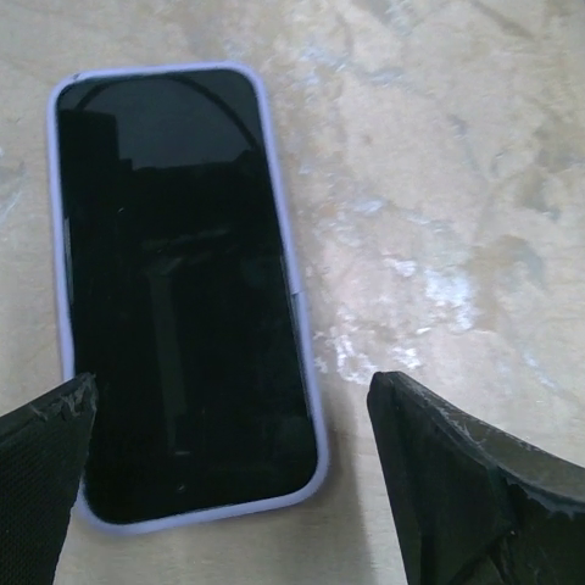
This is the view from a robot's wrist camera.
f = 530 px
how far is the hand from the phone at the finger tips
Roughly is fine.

The separation between the fingertips and the phone measures 3 centimetres.

